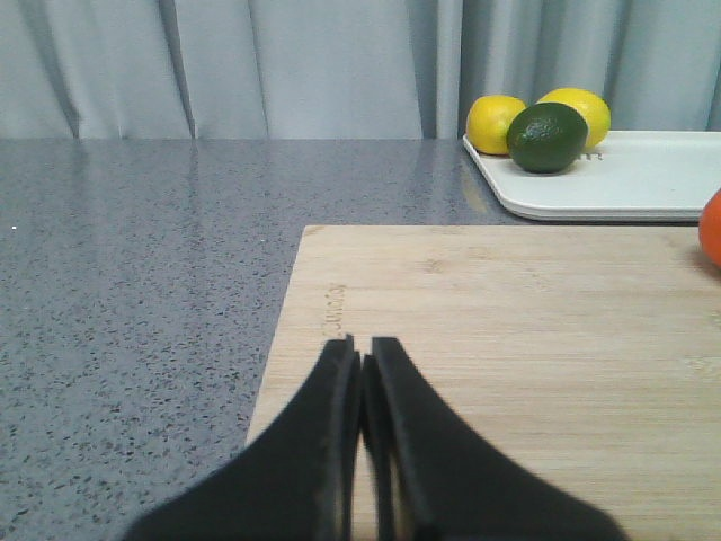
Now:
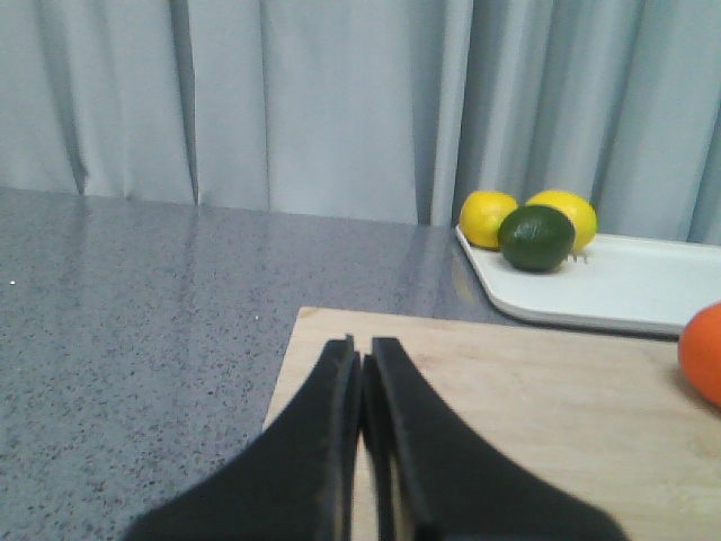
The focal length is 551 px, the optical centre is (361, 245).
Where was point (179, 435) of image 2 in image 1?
[192, 355]
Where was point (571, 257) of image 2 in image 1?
[584, 156]
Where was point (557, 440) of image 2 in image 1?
[573, 327]
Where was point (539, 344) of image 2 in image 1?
[552, 239]
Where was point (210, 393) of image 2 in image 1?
[220, 314]
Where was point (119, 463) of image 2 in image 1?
[134, 385]
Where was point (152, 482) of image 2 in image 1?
[168, 399]
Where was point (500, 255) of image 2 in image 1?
[510, 160]
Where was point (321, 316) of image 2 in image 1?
[327, 232]
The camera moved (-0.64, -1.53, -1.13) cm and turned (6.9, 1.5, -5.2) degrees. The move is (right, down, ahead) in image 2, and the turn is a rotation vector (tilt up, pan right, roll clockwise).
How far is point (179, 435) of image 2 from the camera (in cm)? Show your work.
Same point in image 1: (192, 355)
Lens distortion: small
Without the rotation = (192, 355) rotated by (-6.9, -1.5, 5.2) degrees = (158, 410)
Shift in y = 410 - 435 = -25 px
Pixels from centre = 410 - 245 = 165 px
Depth = (focal length × move down - pixels from centre × move ahead) / shift = (551 × (-1.53) - 165 × (-1.13)) / (-25) = (-843.03 - (-186.45)) / (-25) = -656.58 / (-25) = 26.3 cm
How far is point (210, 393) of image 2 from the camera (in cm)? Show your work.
Same point in image 1: (220, 314)
Lens distortion: small
Without the rotation = (220, 314) rotated by (-6.9, -1.5, 5.2) degrees = (192, 369)
Shift in y = 369 - 393 = -24 px
Pixels from centre = 369 - 245 = 124 px
Depth = (focal length × move down - pixels from centre × move ahead) / shift = (551 × (-1.53) - 124 × (-1.13)) / (-24) = (-843.03 - (-140.12)) / (-24) = -702.91 / (-24) = 29.3 cm
